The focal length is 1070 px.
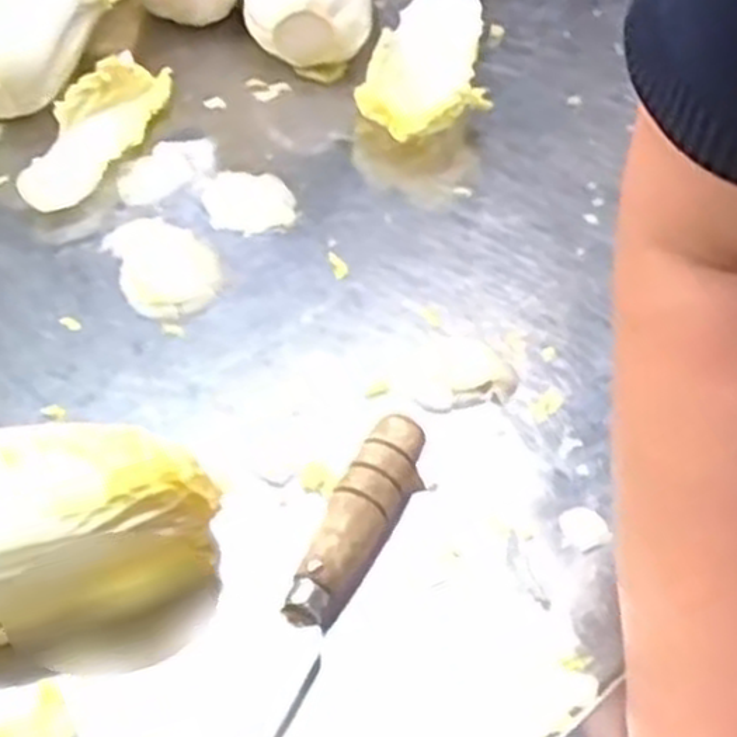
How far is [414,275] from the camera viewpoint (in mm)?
546

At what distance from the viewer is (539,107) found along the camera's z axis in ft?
2.083

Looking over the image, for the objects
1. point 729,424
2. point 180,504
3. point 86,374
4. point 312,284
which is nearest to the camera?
point 729,424

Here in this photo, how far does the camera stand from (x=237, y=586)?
0.431 m

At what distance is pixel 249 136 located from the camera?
606 millimetres

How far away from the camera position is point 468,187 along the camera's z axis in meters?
0.589

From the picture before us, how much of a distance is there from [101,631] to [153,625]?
0.068 feet

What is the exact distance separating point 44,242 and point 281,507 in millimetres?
201

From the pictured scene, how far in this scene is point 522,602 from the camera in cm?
43.1

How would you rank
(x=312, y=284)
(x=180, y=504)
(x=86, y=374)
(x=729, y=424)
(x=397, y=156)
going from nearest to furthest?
(x=729, y=424) → (x=180, y=504) → (x=86, y=374) → (x=312, y=284) → (x=397, y=156)

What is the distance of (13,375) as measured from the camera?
490mm

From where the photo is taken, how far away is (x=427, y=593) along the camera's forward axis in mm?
432

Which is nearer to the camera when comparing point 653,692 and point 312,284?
point 653,692

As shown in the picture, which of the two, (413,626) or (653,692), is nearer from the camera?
(653,692)

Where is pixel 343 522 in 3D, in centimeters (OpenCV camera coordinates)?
(-1.0, 6.1, 42.5)

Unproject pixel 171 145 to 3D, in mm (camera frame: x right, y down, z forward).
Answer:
(-107, -121, 582)

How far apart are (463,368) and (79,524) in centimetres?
20.1

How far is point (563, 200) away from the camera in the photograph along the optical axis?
0.583 m

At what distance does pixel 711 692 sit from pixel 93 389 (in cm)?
28.9

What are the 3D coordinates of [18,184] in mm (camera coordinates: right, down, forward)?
(-178, -94, 543)

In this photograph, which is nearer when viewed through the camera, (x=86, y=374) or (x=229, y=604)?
(x=229, y=604)

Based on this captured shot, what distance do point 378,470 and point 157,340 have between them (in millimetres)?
138

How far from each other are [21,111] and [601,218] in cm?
31.6
